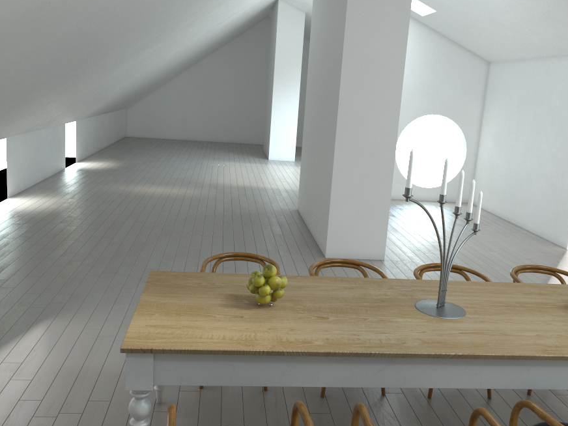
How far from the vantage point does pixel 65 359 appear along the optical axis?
12.9ft

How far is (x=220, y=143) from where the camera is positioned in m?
18.8

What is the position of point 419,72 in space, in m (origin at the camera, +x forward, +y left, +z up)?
(10.36, -2.45, 2.53)

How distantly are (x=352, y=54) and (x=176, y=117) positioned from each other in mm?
13442

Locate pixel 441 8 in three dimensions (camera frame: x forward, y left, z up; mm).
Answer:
(8857, -2430, 3155)

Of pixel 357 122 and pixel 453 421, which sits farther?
pixel 357 122

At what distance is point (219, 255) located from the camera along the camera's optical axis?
404 cm

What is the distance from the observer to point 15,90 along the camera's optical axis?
5.77 m

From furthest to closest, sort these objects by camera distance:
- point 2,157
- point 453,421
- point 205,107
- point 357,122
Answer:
point 2,157 → point 205,107 → point 357,122 → point 453,421

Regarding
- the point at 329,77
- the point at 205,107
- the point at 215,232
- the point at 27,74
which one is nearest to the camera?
the point at 27,74

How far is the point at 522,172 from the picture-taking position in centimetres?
918

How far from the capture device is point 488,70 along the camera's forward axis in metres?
10.5

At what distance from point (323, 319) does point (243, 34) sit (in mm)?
16996

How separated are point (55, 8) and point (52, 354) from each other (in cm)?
241

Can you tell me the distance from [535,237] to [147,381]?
7.41m

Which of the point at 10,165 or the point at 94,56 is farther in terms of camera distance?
the point at 10,165

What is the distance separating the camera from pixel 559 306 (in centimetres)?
325

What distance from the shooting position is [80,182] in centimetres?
1036

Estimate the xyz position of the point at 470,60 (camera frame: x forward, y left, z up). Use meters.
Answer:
(10.41, -3.38, 2.76)

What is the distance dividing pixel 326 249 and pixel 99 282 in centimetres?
257

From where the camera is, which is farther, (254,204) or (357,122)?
(254,204)

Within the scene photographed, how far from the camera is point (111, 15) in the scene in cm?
528

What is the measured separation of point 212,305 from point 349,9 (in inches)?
169
